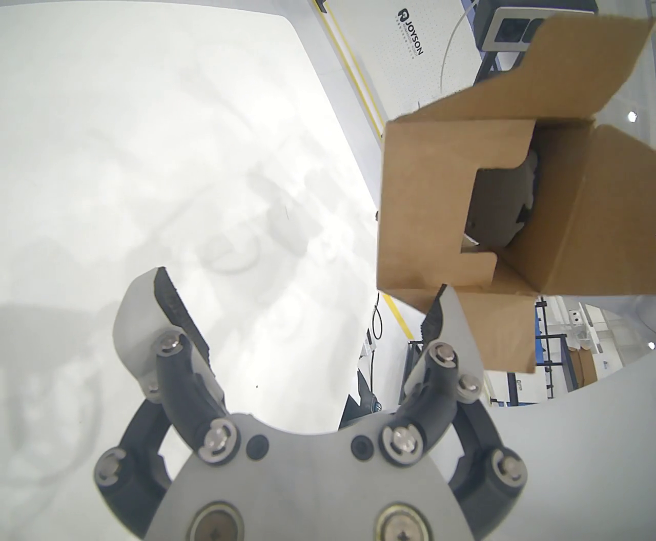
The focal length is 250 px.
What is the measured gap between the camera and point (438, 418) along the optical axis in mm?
65

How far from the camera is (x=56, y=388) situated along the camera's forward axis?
0.15 m

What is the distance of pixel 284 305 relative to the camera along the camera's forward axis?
34.1 cm

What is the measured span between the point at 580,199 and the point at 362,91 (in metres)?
3.10

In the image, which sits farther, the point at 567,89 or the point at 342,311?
the point at 342,311

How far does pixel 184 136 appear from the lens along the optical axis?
259 mm

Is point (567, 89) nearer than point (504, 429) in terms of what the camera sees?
Yes

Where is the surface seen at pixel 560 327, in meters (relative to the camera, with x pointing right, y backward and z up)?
(3.313, -3.080, -0.700)

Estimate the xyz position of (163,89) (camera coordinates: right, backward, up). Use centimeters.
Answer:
(-15.9, -24.7, 19.7)

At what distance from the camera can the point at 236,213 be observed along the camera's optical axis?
30.0 cm

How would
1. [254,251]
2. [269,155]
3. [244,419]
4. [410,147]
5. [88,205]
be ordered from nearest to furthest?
1. [244,419]
2. [410,147]
3. [88,205]
4. [254,251]
5. [269,155]

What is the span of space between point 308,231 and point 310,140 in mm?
191

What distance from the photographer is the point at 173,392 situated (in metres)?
0.07

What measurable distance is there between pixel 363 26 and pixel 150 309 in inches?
125.72

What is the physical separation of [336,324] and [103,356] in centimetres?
32.5

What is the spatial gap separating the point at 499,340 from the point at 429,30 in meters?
3.00

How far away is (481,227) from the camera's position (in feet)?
0.48

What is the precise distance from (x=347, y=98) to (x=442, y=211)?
106.75 inches

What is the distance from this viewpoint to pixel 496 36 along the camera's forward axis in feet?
0.47

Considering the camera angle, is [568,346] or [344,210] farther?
[568,346]

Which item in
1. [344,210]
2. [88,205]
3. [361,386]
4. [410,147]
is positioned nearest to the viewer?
[410,147]

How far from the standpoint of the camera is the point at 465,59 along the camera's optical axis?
2.01 m

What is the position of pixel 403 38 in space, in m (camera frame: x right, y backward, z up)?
(0.826, -2.099, 2.157)
